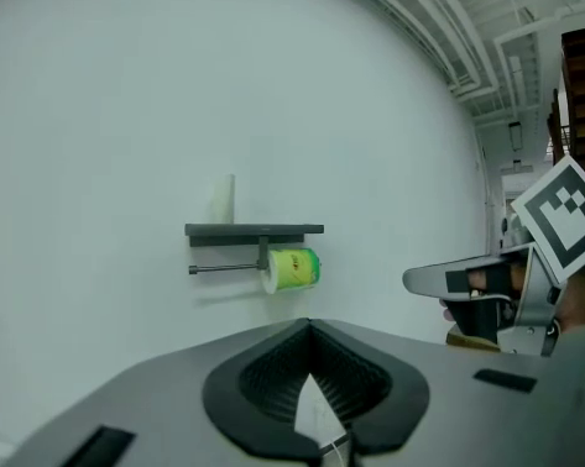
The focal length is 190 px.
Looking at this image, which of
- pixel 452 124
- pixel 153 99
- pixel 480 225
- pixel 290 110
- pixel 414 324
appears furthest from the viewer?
pixel 480 225

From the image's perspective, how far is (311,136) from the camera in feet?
1.670

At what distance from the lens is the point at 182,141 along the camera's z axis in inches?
14.43

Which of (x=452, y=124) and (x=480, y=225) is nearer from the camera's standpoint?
(x=452, y=124)

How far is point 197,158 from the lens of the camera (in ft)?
1.258

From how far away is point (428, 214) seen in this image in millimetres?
826

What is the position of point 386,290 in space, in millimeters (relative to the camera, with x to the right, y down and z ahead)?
(371, 231, 671)

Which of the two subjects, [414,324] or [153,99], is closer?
[153,99]

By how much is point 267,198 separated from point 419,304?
916mm

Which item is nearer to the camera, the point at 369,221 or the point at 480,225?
the point at 369,221

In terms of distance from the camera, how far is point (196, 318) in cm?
38.8

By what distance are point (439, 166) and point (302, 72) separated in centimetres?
98.4

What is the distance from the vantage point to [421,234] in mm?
790

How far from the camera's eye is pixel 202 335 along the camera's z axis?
0.392 m

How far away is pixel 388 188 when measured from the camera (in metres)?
0.669

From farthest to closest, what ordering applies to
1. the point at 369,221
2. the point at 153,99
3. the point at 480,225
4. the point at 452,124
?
the point at 480,225 → the point at 452,124 → the point at 369,221 → the point at 153,99

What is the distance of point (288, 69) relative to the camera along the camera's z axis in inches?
18.57

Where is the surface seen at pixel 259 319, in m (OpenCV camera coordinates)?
(-0.087, 0.219, 0.452)

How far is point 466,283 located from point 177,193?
1.566 ft

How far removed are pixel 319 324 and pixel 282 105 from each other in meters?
0.554

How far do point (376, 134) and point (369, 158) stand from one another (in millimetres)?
135

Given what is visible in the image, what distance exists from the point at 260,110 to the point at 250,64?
0.158 m

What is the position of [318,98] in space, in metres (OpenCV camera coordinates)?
(0.076, -0.437, 0.520)
